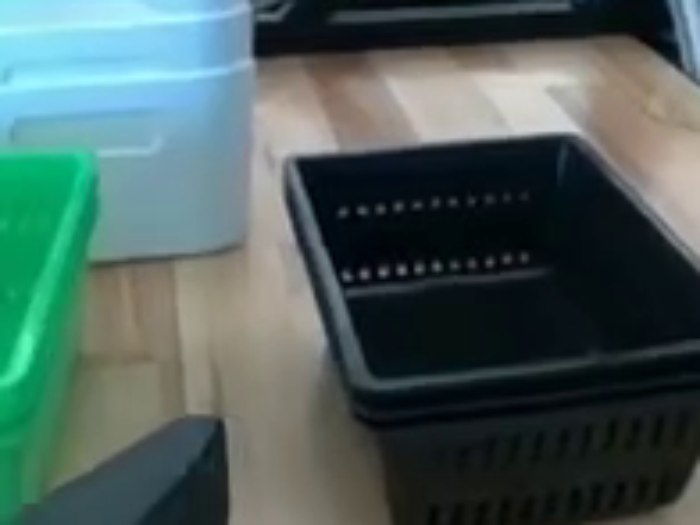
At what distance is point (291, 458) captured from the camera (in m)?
0.372

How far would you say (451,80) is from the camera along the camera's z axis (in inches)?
27.48

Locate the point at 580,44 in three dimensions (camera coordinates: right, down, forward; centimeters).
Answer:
(15.4, -14.5, 76.1)

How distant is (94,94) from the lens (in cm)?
45.5

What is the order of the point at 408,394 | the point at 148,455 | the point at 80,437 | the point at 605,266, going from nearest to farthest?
the point at 148,455
the point at 408,394
the point at 80,437
the point at 605,266

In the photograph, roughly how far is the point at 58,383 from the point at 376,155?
148 millimetres

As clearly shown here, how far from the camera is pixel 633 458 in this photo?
32.4 centimetres

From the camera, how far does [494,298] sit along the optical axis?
1.488 ft

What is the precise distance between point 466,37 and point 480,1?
0.042 m

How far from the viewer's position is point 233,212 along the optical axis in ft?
1.626

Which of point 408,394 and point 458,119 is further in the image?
point 458,119

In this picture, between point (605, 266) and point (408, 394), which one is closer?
point (408, 394)

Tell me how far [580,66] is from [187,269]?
0.341 metres

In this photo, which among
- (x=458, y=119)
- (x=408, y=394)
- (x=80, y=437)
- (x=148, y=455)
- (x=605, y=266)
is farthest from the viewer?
(x=458, y=119)

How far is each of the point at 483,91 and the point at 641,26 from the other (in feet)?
0.512

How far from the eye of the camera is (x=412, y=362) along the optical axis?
1.370ft

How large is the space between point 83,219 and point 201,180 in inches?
4.13

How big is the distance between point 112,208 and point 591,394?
24.4 centimetres

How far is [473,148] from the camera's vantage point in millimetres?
442

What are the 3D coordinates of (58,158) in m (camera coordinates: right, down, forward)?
(-0.102, -0.036, 0.414)

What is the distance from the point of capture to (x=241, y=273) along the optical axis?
0.485 metres

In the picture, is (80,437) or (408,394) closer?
(408,394)

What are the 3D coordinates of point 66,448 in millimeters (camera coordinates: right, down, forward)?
(-92, 61, 382)
